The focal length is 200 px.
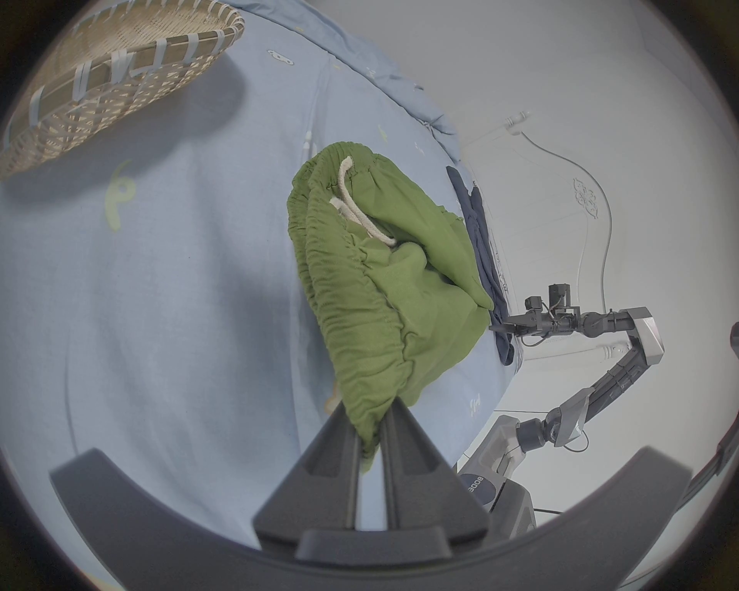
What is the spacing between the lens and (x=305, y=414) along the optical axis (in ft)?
0.39

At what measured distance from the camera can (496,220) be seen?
929 mm

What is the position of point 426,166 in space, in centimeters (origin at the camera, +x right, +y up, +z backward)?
(14.9, 33.9, -45.6)

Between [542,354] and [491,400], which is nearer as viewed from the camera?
[491,400]

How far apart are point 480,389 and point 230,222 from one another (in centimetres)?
47.3

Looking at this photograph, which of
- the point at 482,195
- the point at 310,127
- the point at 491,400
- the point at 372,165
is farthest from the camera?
the point at 482,195

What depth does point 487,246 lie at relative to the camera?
691 mm

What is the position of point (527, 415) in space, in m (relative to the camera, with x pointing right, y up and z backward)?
(0.456, -0.348, -0.426)

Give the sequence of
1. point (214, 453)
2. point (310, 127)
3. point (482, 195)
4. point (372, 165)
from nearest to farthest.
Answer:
point (214, 453), point (372, 165), point (310, 127), point (482, 195)

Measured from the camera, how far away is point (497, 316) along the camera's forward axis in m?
0.53

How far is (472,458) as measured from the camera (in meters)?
0.29

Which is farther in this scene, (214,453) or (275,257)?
(275,257)

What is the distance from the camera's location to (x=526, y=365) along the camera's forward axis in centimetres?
72.5

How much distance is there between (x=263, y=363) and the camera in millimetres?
111

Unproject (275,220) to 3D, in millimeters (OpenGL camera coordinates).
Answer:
(-72, 58, -138)

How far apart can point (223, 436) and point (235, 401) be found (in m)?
0.02

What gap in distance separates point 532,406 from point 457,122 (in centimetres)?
179.2

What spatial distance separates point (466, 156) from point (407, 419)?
1532 mm

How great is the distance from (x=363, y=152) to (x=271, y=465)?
0.798ft

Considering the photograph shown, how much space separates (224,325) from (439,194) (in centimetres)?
52.1

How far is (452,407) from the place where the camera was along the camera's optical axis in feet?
0.84

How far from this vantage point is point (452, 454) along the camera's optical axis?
0.765ft
